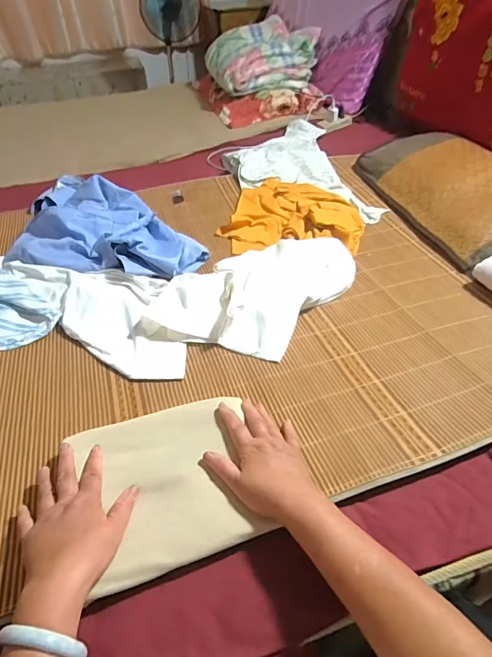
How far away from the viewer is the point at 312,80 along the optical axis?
171.7 centimetres

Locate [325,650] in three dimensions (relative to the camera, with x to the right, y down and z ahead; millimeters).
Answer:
(90, 362, 465)

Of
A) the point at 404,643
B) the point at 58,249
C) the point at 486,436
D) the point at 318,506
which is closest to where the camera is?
the point at 404,643

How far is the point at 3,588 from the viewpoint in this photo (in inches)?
17.38

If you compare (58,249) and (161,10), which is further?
(161,10)

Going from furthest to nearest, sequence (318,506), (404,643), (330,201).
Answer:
1. (330,201)
2. (318,506)
3. (404,643)

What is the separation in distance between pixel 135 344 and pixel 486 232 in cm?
74.5

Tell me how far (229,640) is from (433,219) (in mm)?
918

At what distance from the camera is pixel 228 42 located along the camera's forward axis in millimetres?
1817

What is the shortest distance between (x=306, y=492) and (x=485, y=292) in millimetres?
583

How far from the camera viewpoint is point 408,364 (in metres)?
0.66

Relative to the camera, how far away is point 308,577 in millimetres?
436

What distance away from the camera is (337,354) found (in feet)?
2.29

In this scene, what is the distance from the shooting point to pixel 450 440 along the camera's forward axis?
54.2 centimetres

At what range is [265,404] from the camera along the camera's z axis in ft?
2.03

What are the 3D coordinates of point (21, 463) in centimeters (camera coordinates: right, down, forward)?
(-30.2, 18.2, 55.7)

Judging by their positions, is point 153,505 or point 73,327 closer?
point 153,505

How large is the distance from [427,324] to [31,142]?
5.029 ft

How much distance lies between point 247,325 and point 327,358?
0.487ft

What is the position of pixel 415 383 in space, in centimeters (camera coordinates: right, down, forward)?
(26.0, 8.4, 63.6)

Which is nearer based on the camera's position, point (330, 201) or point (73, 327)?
point (73, 327)

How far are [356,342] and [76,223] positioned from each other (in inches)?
26.53

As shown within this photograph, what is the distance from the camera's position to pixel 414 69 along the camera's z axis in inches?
51.72
